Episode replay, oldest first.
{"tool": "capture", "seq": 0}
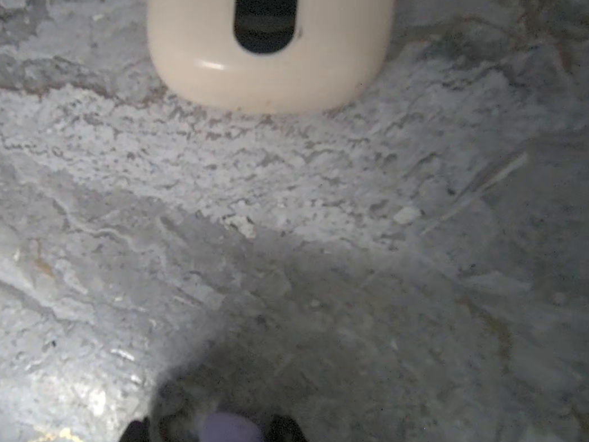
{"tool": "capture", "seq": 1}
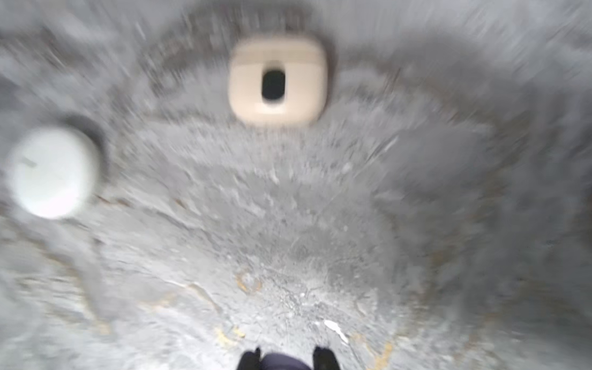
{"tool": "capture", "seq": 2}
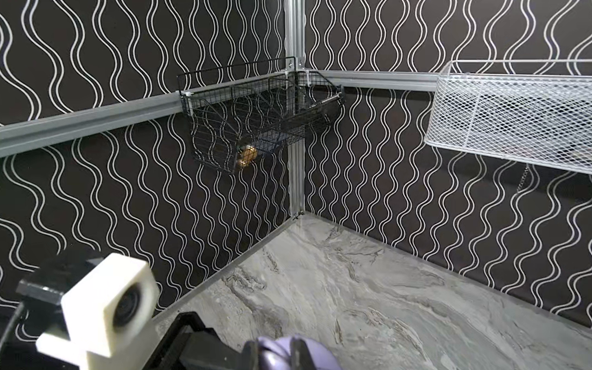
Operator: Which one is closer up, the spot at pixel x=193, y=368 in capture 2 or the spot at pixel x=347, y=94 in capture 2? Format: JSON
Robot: {"result": "spot at pixel x=193, y=368 in capture 2"}
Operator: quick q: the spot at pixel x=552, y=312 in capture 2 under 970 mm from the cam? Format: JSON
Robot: {"result": true}
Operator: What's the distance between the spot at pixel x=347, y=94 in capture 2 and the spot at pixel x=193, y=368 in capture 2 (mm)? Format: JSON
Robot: {"result_mm": 688}
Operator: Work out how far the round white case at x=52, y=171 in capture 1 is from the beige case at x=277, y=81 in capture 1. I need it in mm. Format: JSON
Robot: {"result_mm": 130}
